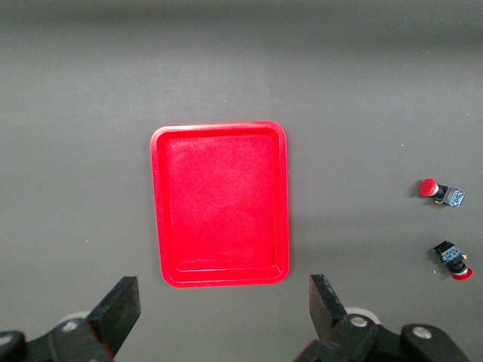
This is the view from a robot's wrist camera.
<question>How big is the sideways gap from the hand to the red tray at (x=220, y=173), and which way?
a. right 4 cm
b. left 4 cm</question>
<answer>b</answer>
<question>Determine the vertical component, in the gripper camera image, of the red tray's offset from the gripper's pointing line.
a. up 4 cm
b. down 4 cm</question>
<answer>a</answer>
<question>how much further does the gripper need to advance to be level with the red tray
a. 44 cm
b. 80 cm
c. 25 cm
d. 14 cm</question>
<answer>a</answer>
